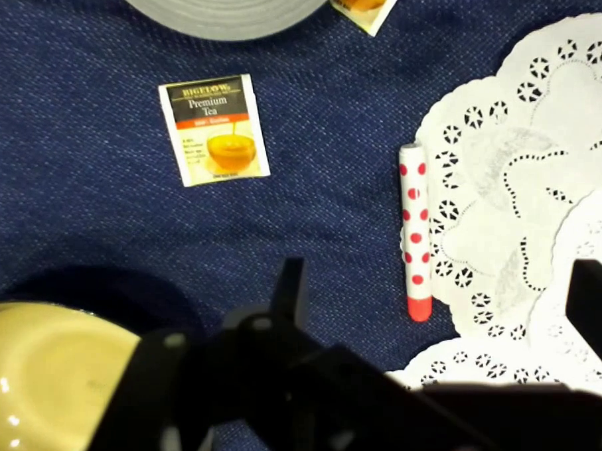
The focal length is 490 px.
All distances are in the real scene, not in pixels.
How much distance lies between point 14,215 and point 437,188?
0.276 meters

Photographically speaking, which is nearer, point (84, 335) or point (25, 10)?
point (25, 10)

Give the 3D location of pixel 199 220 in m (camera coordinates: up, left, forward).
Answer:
(0.003, 0.066, 0.329)

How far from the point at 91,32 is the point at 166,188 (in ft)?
0.322

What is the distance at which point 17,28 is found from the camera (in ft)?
0.950

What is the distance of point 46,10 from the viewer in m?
0.285

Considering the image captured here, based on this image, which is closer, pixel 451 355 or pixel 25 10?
pixel 25 10

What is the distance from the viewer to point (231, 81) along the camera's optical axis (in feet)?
0.965

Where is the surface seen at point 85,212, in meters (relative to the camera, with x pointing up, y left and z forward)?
(0.008, 0.139, 0.330)

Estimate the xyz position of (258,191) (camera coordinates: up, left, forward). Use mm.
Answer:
(22, 27, 320)

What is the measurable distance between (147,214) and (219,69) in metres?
0.106

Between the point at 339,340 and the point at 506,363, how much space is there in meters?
0.130

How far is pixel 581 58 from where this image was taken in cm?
27.9

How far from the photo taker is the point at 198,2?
24.0 cm

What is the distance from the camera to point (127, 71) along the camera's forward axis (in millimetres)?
295

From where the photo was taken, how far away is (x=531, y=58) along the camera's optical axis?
28.0 centimetres

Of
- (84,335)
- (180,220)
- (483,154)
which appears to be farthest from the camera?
(84,335)

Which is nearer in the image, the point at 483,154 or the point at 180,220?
the point at 483,154

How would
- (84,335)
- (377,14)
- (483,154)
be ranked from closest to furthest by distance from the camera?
(377,14)
(483,154)
(84,335)

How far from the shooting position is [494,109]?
0.292 metres

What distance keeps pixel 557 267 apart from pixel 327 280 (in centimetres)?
16.3

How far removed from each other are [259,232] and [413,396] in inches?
9.92

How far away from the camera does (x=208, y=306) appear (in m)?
0.354
